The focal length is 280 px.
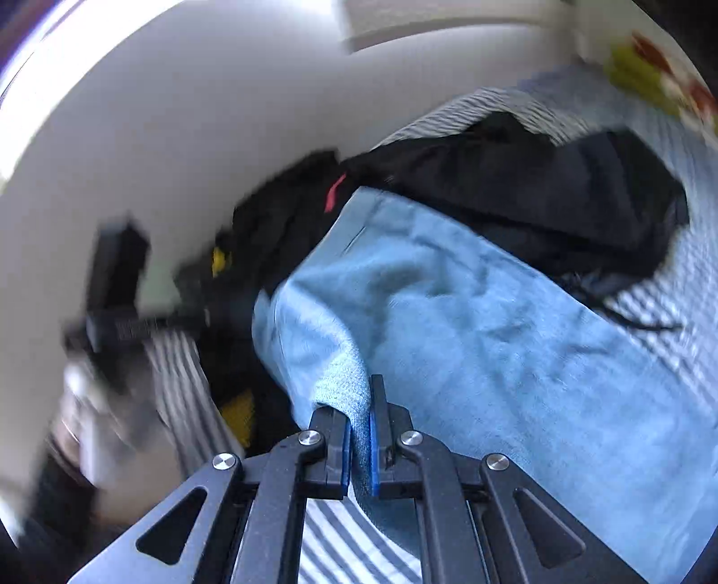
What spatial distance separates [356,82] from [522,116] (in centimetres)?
33.9

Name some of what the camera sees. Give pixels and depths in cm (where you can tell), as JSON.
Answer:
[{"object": "jeans", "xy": [471, 324]}, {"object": "striped bed", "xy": [663, 306]}, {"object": "black clothes", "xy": [515, 192], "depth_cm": 22.8}]

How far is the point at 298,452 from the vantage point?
0.071 meters

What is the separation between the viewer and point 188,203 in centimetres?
33.6

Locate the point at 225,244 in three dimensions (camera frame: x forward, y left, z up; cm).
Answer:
(36.5, 19.2, 9.6)

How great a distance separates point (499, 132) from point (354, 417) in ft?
1.153

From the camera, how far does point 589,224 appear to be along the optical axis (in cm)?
17.7

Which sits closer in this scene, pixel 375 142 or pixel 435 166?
pixel 435 166

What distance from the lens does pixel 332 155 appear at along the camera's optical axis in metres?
0.428

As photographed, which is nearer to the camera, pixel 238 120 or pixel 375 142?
pixel 238 120

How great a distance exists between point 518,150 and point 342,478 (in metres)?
0.351

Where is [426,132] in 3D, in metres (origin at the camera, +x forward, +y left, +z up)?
(0.435, -0.127, 0.334)

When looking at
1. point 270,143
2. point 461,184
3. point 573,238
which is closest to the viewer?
point 573,238

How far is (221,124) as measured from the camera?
294 mm

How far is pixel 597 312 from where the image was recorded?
0.188 meters

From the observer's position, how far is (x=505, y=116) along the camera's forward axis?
27.6 cm

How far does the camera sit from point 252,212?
1.243ft
